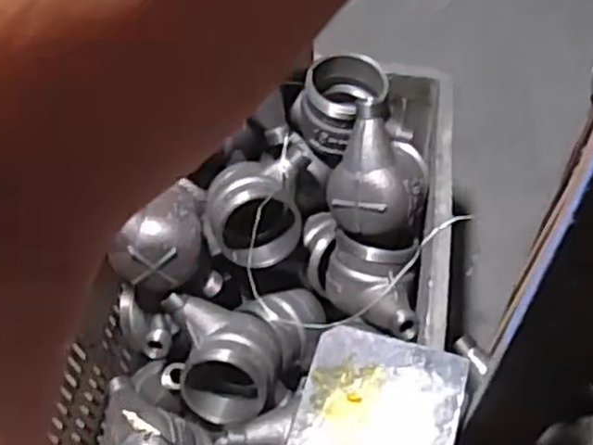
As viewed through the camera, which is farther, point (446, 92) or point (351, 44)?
point (351, 44)

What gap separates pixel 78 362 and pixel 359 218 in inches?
11.16

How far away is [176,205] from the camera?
64.8 cm

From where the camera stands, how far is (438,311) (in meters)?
0.598

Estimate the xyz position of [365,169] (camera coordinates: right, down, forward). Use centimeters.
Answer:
(6.2, -4.8, 65.2)

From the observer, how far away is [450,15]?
1.144 meters

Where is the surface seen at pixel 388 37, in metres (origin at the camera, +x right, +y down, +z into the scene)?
(0.154, -0.308, 1.215)

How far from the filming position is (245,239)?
0.672 m

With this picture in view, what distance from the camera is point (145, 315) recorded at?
720 millimetres

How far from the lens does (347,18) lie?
1250mm

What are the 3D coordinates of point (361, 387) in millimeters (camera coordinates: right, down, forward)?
(51, 129, 571)

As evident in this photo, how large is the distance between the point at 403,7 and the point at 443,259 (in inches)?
26.54

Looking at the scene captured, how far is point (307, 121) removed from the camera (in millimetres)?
715

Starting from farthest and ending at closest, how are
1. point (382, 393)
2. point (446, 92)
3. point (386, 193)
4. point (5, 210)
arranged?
point (446, 92)
point (386, 193)
point (382, 393)
point (5, 210)

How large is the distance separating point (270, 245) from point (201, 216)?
0.238ft

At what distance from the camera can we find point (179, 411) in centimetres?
69.8

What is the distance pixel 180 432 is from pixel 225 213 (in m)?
0.199

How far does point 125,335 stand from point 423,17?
28.53 inches

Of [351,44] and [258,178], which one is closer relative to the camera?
[258,178]

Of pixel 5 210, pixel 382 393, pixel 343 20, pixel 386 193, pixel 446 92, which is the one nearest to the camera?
pixel 5 210

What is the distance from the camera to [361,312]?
2.226 feet

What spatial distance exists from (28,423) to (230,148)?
0.611 m
